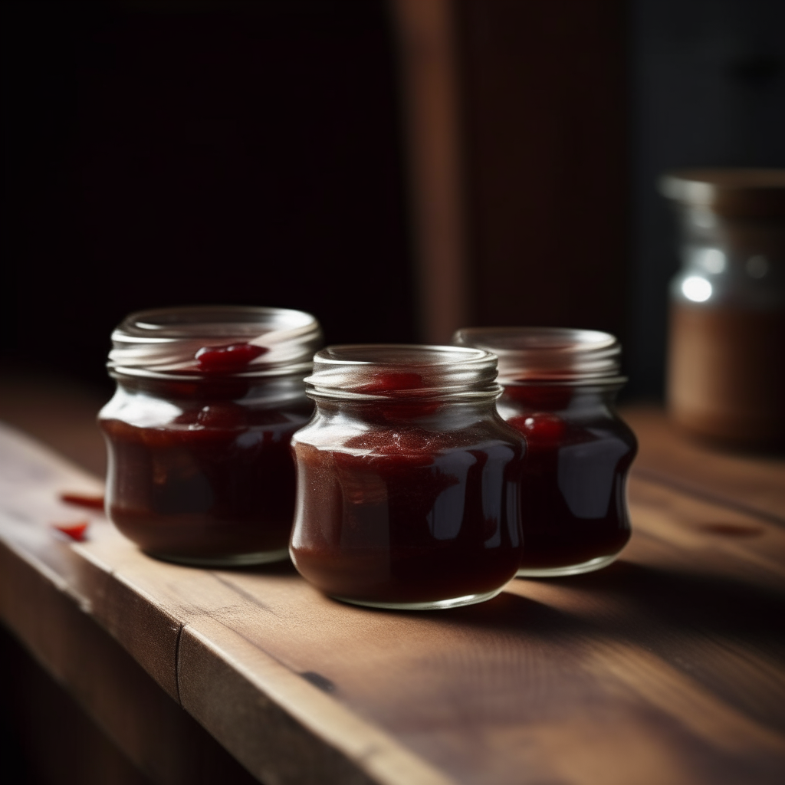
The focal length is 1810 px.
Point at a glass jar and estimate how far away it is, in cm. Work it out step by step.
Location: (405, 480)
Endpoints: (396, 346), (418, 609)
Apparent size = √((418 - 396)² + (609 - 346)²) = 264 px
Physical size ≈ 7.2 cm
Depth = focal length × physical size / apparent size = 1810 × 7.2 / 264 = 49.4 cm
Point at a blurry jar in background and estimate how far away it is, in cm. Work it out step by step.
Location: (207, 431)
Endpoints: (191, 563), (224, 306)
Apparent size = √((224 - 191)² + (563 - 306)²) = 259 px
Physical size ≈ 7.8 cm
Depth = focal length × physical size / apparent size = 1810 × 7.8 / 259 = 54.5 cm
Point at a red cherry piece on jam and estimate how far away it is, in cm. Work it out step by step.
Location: (228, 357)
Endpoints: (197, 362), (267, 350)
Apparent size = √((267 - 197)² + (362 - 350)²) = 71 px
Physical size ≈ 2.1 cm
Depth = focal length × physical size / apparent size = 1810 × 2.1 / 71 = 53.5 cm
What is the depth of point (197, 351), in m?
0.545
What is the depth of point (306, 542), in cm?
50.3
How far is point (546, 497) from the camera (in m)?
0.526
